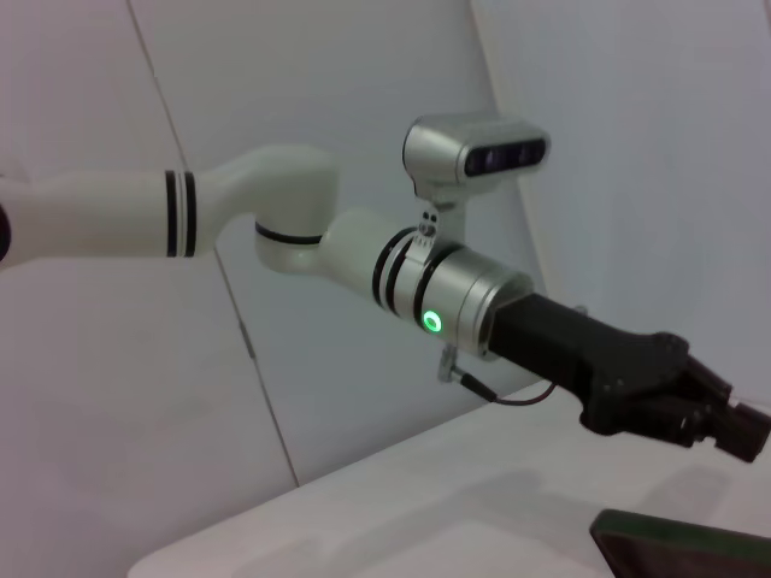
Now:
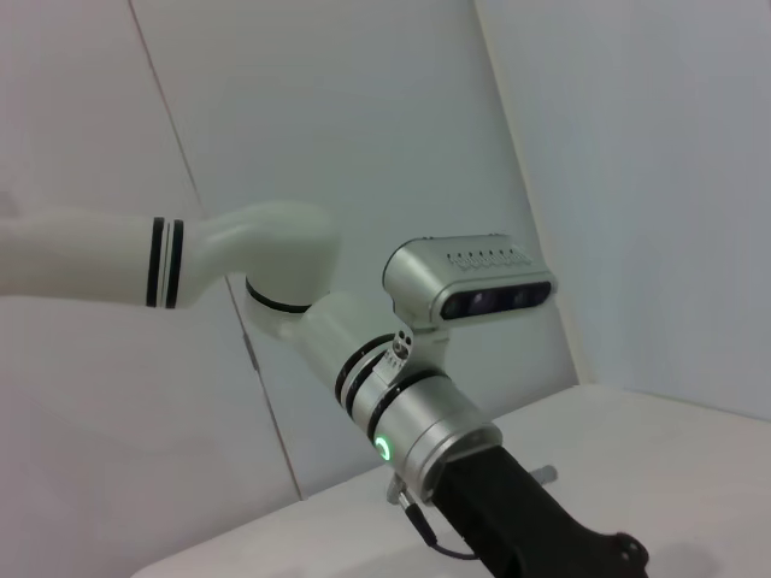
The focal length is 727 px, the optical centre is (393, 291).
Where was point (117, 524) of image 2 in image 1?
[117, 513]
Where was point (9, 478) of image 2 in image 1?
[9, 469]
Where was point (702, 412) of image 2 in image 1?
hidden
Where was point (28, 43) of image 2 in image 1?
[23, 36]
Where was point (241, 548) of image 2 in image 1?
[241, 535]
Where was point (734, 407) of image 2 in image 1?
hidden
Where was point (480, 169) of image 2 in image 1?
hidden
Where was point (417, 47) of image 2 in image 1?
[410, 39]
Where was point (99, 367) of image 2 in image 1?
[97, 358]
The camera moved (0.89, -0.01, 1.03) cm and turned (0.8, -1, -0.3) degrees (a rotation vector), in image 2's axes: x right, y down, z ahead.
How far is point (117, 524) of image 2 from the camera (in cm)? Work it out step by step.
Match in image 1: (117, 513)
Lens distortion: small
With the camera's turn undone = (117, 513) rotated by (-0.8, 1, 0.3) degrees = (129, 521)
Shift in x = 129 - 117 = 12 px
Pixels from centre = 129 - 393 = -264 px
Depth = (focal length * move right - pixels from centre * move ahead) / shift = (727 * 0.89 - (-264) * 1.03) / 12 = (647.03 - (-271.92)) / 12 = 918.95 / 12 = 76.6 cm
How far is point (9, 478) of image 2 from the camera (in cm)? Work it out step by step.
Match in image 1: (9, 469)
Lens distortion: small
With the camera's turn undone = (9, 469) rotated by (-0.8, 1, 0.3) degrees = (23, 476)
Shift in x = 23 - 9 = 14 px
Pixels from centre = 23 - 393 = -370 px
Depth = (focal length * move right - pixels from centre * move ahead) / shift = (727 * 0.89 - (-370) * 1.03) / 14 = (647.03 - (-381.1)) / 14 = 1028.13 / 14 = 73.4 cm
